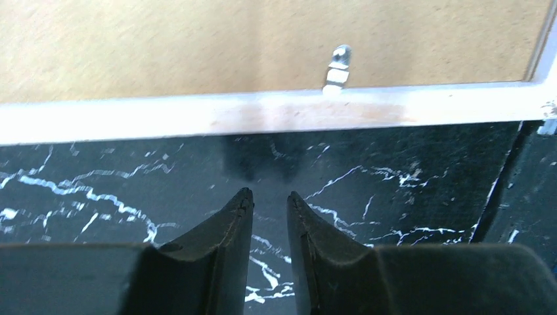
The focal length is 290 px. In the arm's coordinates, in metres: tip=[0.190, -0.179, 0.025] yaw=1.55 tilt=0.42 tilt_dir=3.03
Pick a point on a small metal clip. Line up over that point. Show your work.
Small metal clip: pixel (337, 69)
Going straight down, the gripper lands at: (268, 184)
Offset right in the image ≈ 0.029 m
Offset up in the image ≈ 0.064 m
Image right, in the arm's axes = (cos(yaw), sin(yaw)) = (cos(1.55), sin(1.55)) = (0.021, 1.000)
Image up, in the arm's axes = (-sin(yaw), cos(yaw)) = (-1.000, 0.021)
Move = offset right · image right + offset up · image up = 0.029 · (0.021, 1.000) + 0.064 · (-1.000, 0.021) = (-0.063, 0.030) m
Goal = tip + move = (0.190, -0.179) + (-0.063, 0.030) = (0.127, -0.149) m
Length of the move = √((-0.063)² + 0.030²) = 0.070 m
Already lined up (within 0.02 m)? 0.070 ≥ 0.02, so no
